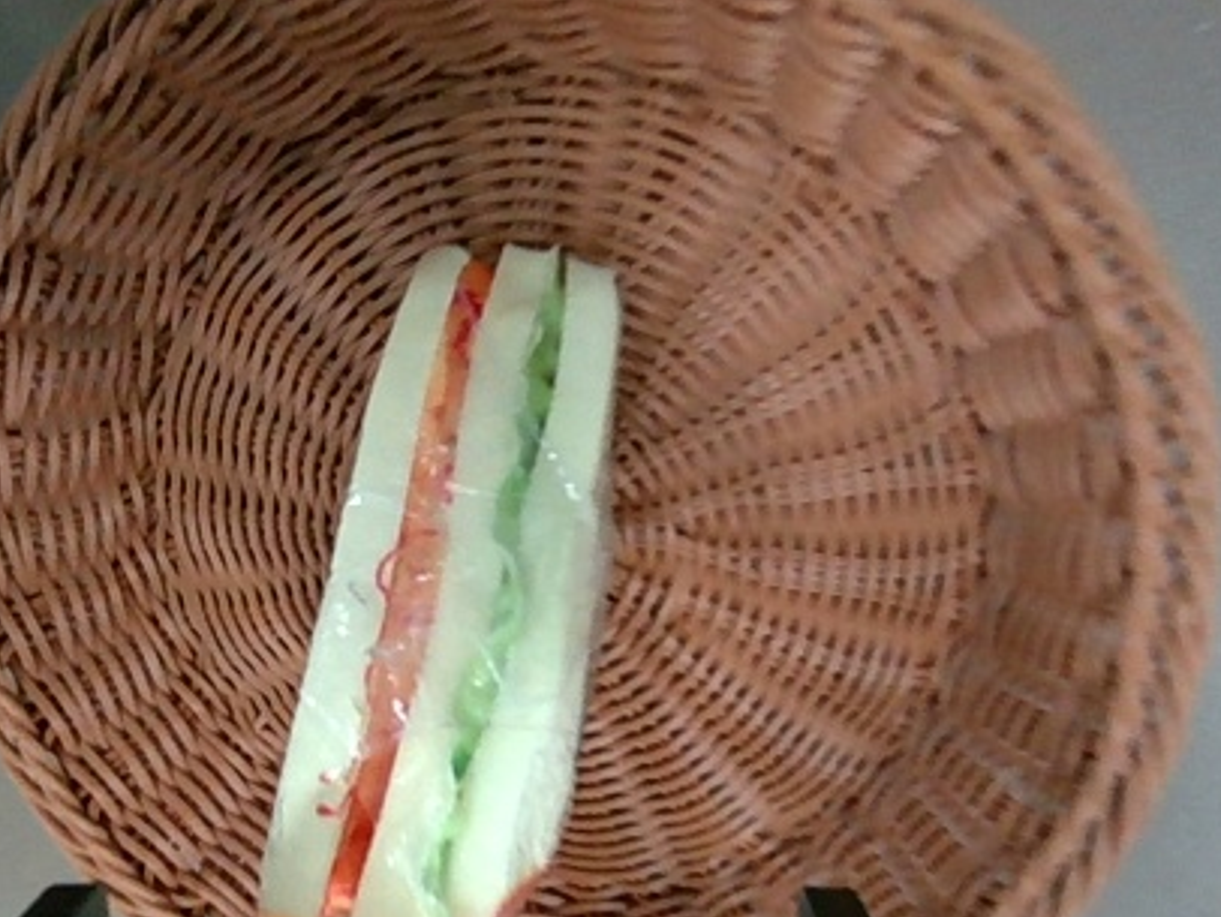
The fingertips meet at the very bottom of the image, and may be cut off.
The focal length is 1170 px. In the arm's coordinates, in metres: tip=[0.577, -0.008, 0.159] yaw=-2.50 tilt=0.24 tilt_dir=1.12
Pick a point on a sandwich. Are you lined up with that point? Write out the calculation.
Sandwich: at (455, 605)
Going straight down, the gripper lands at: (559, 703)
Gap right in the picture ≈ -0.020 m
Gap up in the picture ≈ 0.018 m
Picture right, in the arm's axes = (cos(yaw), sin(yaw)) = (cos(-2.50), sin(-2.50)) = (-0.801, -0.598)
Picture up, in the arm's axes = (-sin(yaw), cos(yaw)) = (0.598, -0.801)
Move = gap right × picture right + gap up × picture up = -0.020 × (-0.801, -0.598) + 0.018 × (0.598, -0.801) = (0.027, -0.002) m
New position = tip + move = (0.577, -0.008) + (0.027, -0.002) = (0.604, -0.010) m
Length of the move = √(0.027² + (-0.002)²) = 0.027 m
Lined up (within 0.02 m)? 0.027 ≥ 0.02, so no
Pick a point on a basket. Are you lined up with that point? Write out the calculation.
Basket: at (948, 275)
Going straight down, the gripper lands at: (559, 703)
Gap right in the picture ≈ 0.074 m
Gap up in the picture ≈ 0.079 m
Picture right, in the arm's axes = (cos(yaw), sin(yaw)) = (cos(-2.50), sin(-2.50)) = (-0.801, -0.598)
Picture up, in the arm's axes = (-sin(yaw), cos(yaw)) = (0.598, -0.801)
Move = gap right × picture right + gap up × picture up = 0.074 × (-0.801, -0.598) + 0.079 × (0.598, -0.801) = (-0.012, -0.108) m
New position = tip + move = (0.577, -0.008) + (-0.012, -0.108) = (0.565, -0.116) m
Length of the move = √((-0.012)² + (-0.108)²) = 0.109 m
Lined up (within 0.02 m)? 0.109 ≥ 0.02, so no
